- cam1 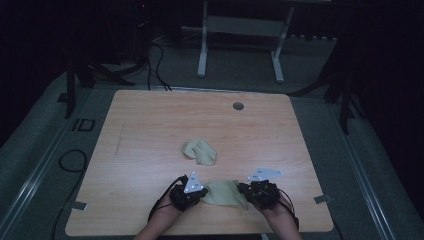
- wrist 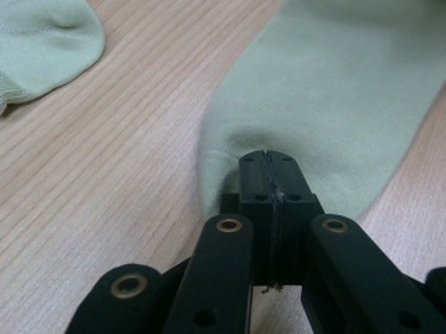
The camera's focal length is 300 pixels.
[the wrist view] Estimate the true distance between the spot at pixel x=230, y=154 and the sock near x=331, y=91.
55mm
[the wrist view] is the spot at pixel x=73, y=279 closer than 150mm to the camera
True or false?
True
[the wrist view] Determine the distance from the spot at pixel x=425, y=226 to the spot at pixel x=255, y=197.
72mm
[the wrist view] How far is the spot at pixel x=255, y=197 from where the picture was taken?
77mm
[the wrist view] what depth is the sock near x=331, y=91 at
124mm
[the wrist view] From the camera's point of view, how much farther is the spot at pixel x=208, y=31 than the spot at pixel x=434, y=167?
43mm
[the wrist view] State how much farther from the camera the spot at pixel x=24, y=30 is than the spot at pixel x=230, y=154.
45mm
